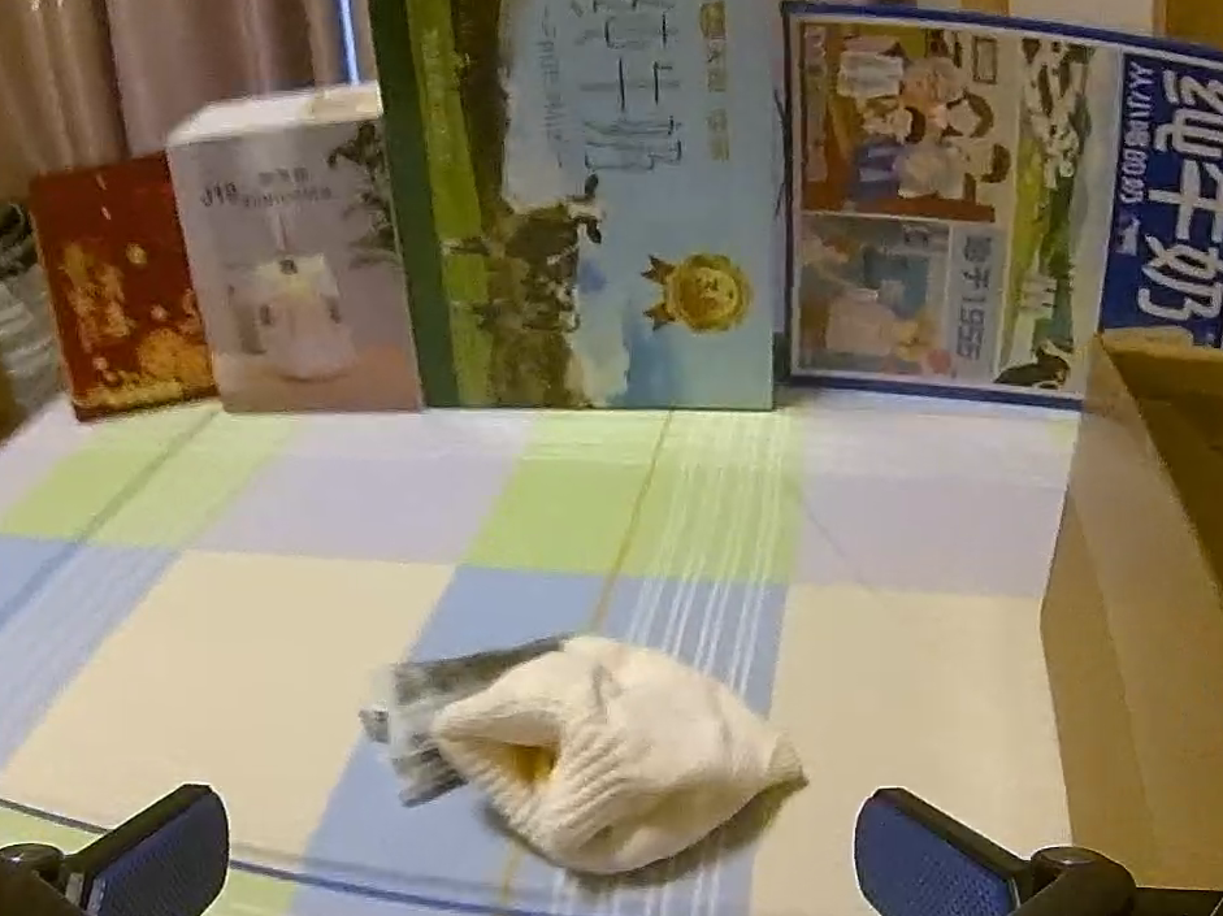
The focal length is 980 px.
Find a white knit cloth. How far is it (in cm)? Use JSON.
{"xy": [611, 756], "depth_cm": 27.2}
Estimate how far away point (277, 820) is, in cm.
32.7
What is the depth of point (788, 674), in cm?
36.4
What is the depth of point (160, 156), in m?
0.516
